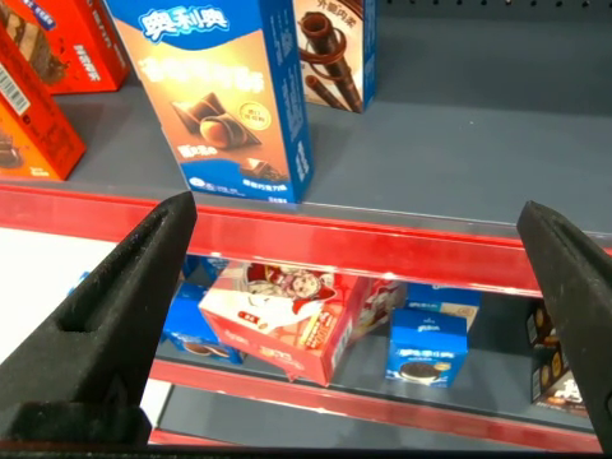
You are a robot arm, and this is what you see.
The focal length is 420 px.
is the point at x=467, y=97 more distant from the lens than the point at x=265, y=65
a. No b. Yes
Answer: b
